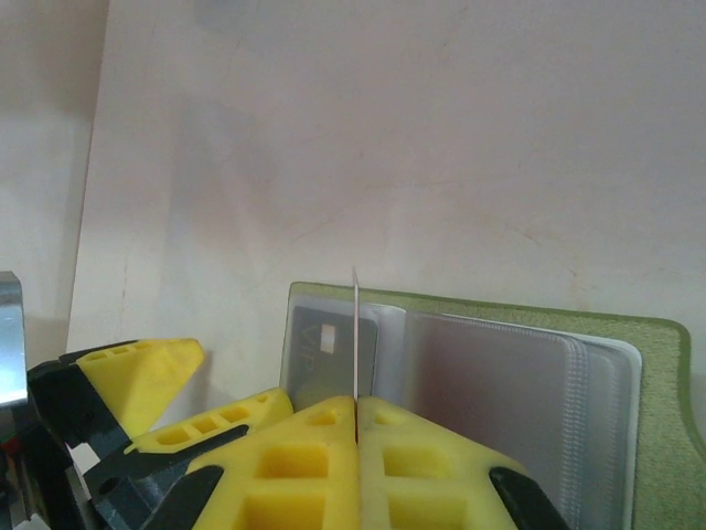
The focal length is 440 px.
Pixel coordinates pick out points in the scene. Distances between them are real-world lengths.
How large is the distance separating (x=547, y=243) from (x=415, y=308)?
0.161 feet

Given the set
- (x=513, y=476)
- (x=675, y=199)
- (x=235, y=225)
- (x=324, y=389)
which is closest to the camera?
(x=513, y=476)

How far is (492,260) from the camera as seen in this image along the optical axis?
0.447 feet

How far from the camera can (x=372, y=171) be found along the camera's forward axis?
0.178m

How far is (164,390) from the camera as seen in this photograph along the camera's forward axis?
0.245m

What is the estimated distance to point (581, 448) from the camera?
106 millimetres

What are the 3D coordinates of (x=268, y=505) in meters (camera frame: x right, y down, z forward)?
(-0.011, 0.033, 0.060)

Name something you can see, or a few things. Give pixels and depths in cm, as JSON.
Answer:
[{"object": "thin credit card", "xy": [355, 320], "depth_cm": 15.7}, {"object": "olive-green card holder", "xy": [651, 364], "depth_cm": 10.3}]

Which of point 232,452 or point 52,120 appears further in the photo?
point 52,120

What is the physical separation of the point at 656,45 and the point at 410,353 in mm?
110

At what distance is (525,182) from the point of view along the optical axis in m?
0.130

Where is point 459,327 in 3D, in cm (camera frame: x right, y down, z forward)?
(3.4, 2.0, 13.7)

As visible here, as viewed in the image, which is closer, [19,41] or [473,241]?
[473,241]

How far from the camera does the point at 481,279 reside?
0.138 m

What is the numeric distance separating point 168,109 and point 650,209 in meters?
0.355

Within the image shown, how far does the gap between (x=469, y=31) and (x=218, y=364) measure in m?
0.212

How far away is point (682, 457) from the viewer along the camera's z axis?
98 millimetres

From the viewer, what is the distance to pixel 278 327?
21.5cm
